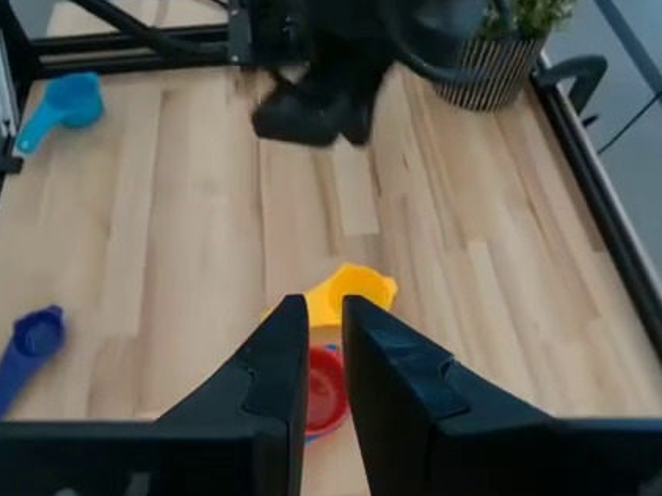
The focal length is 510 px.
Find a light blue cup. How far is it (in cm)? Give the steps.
Pixel: (71, 107)
Edges: (25, 124), (99, 89)
Apparent span = √((99 - 25)² + (124 - 89)²) = 82 px
Physical span ≈ 10.5 cm
Depth = focal length · physical span / apparent span = 510 · 10.5 / 82 = 65.3 cm
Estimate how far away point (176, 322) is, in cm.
54.5
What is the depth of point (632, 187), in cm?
168.6
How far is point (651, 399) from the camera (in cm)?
48.4
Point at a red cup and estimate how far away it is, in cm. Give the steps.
Pixel: (325, 396)
Edges: (326, 434), (330, 348)
Apparent span = √((330 - 326)² + (434 - 348)²) = 86 px
Physical span ≈ 7.5 cm
Depth = focal length · physical span / apparent span = 510 · 7.5 / 86 = 44.5 cm
